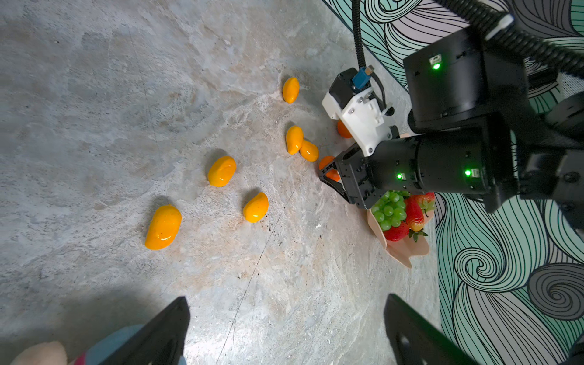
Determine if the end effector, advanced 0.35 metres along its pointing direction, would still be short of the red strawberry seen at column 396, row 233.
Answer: no
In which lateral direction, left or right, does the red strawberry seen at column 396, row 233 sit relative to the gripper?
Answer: right
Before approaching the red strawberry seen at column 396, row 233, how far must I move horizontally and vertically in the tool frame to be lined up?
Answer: 0.210 metres right, 0.166 metres down
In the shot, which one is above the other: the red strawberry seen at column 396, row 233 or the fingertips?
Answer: the red strawberry seen at column 396, row 233
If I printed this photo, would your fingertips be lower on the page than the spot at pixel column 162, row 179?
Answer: yes
